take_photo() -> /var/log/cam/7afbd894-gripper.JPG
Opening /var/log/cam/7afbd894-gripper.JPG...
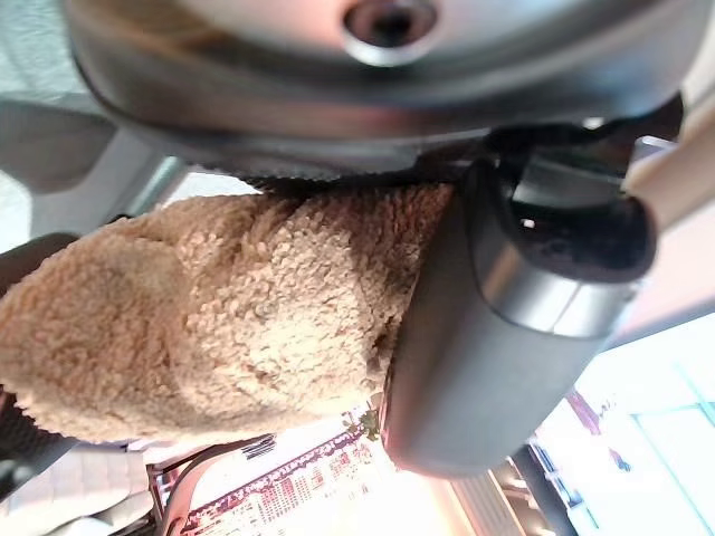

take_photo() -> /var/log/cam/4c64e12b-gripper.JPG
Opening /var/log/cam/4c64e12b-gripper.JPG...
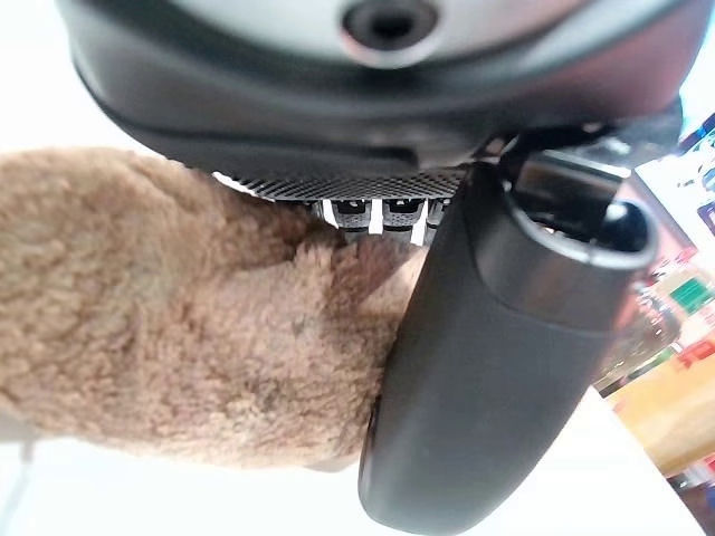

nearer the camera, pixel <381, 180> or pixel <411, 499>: pixel <381, 180>
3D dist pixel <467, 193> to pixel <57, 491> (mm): 153
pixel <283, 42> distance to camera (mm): 44
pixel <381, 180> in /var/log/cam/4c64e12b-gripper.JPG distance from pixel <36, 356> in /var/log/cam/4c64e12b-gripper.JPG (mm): 83
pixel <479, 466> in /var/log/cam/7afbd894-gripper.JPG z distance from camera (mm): 88
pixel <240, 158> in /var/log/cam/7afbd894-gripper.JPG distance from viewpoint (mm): 65
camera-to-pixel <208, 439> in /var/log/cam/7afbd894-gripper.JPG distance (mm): 94
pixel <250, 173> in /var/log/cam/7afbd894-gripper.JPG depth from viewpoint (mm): 71
